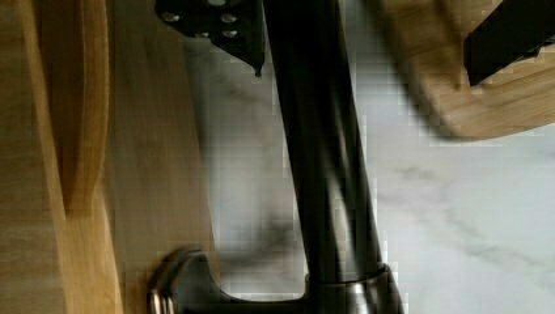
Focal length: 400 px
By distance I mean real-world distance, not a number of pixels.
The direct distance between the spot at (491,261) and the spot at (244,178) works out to 13 cm.
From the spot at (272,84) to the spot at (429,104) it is 8 cm.
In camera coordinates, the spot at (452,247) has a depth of 20 cm.
